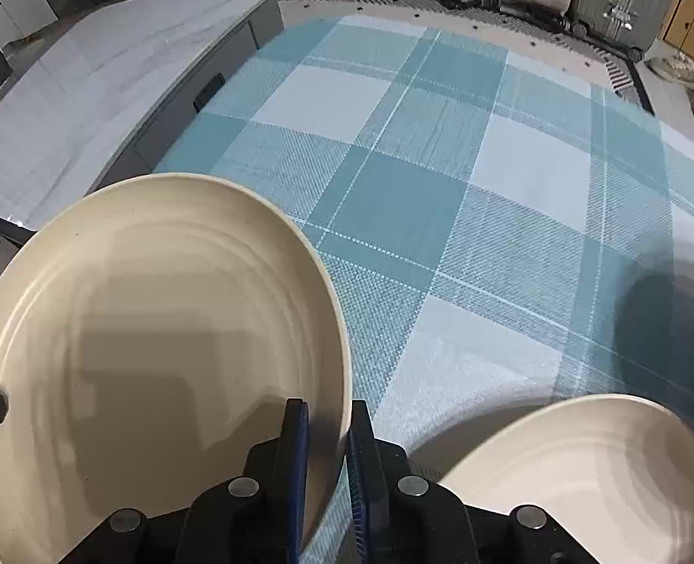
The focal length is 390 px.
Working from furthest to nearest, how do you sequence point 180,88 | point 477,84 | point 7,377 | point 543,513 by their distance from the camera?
point 180,88 → point 477,84 → point 7,377 → point 543,513

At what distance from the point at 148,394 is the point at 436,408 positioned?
4.95 inches

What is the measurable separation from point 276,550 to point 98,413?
0.411ft

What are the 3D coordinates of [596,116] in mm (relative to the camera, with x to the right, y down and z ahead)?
(194, -133, 235)

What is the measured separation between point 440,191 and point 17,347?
244mm

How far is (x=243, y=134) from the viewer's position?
237 mm

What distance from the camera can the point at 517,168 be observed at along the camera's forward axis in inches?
8.41

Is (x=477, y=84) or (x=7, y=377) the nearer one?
(x=7, y=377)

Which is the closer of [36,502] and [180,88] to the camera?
[36,502]

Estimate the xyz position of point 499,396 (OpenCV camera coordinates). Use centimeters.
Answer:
(7.1, 5.1, 16.2)

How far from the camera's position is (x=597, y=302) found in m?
0.177

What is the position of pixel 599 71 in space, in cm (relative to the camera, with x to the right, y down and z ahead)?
(83.4, -71.1, 93.0)

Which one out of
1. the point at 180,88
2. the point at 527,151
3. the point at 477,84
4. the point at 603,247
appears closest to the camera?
the point at 603,247

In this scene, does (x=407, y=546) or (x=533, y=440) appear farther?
(x=533, y=440)

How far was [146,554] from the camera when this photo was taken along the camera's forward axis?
5.4cm

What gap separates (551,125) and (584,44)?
129.4 centimetres

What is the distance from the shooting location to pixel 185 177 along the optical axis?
0.156 metres

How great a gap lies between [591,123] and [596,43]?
1.314 meters

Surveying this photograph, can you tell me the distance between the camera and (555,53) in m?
0.960

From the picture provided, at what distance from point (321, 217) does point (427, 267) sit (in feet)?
0.204

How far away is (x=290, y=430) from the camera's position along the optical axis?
0.099 meters

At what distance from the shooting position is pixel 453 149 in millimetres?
221

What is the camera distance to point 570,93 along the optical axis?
0.803ft
